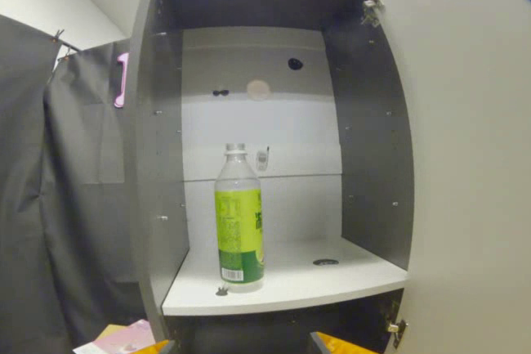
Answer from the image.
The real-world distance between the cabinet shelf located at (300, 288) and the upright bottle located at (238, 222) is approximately 14 cm.
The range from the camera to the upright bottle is 33 cm.
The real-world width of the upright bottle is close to 6 cm.
